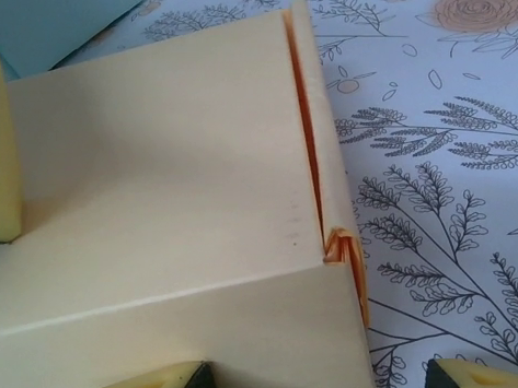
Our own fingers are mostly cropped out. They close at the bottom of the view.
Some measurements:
Q: Lateral offset direction of the teal box near (36, 8) relative to the TCP: left or right? Answer in a sentence.
A: Relative to the end effector, the teal box near (36, 8) falls on the left.
Q: I need to center on the paper box near (192, 235). Shift left or right? Answer in a sentence.
A: Aligning the TCP with the paper box near (192, 235) requires a shift to the left.
Q: need the TCP aimed at the paper box near (192, 235), camera frame up or down? Answer in a sentence.
A: Judging by the wrist camera, the tool tip reaches alignment with the paper box near (192, 235) by moving up.
Q: Advance the TCP 0.12 metres along its approach direction: would it remain short of the teal box near (36, 8)?
A: Yes
Q: how far is the teal box near (36, 8) off the gripper line vertically in the hand cam
I need it in m. Answer in a sentence.
A: Viewed through the wrist-mounted camera, the teal box near (36, 8) is displaced vertically from the gripper's boresight by 0.078 metres up.
